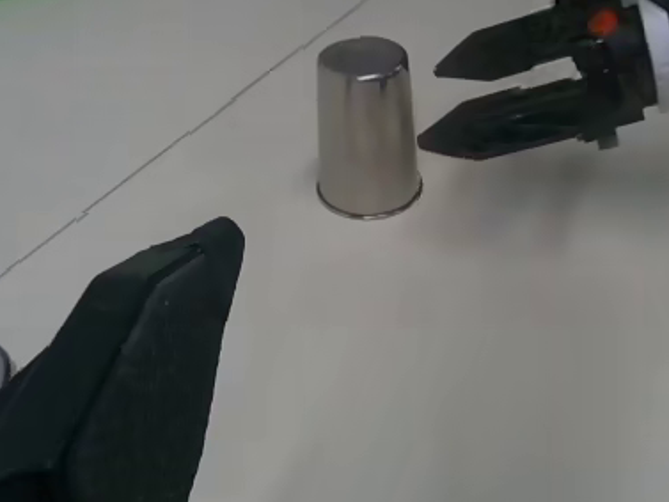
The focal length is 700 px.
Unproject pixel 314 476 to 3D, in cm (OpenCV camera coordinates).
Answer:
(-0.6, 7.9, 25.7)

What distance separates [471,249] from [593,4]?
0.413 feet

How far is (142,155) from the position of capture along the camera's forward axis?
0.415 metres

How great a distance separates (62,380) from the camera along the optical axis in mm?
67

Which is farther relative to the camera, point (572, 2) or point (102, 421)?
point (572, 2)

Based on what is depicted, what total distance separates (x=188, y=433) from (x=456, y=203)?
29.1 centimetres

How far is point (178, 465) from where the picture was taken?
82 millimetres

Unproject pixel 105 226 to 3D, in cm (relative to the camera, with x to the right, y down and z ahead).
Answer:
(-11.5, -1.3, 36.9)

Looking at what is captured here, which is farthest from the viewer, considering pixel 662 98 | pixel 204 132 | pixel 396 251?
pixel 204 132

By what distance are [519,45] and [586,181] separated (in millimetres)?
88

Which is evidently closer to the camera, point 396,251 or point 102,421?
point 102,421

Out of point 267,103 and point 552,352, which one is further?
point 267,103

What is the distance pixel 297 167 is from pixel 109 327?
1.074 ft

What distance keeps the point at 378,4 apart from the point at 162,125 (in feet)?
0.749

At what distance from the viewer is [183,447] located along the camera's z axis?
8.3 cm

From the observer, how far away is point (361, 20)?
54.0 cm

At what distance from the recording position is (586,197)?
1.163ft

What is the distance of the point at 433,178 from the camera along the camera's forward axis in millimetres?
377

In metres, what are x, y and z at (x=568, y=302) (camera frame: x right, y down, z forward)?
(0.104, 0.023, 0.303)

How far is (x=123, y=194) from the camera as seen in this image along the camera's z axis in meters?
0.388

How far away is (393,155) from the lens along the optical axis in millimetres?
344

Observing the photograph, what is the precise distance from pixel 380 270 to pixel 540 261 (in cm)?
7.5

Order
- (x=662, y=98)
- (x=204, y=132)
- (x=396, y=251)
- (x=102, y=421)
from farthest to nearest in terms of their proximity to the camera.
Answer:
1. (x=204, y=132)
2. (x=396, y=251)
3. (x=662, y=98)
4. (x=102, y=421)
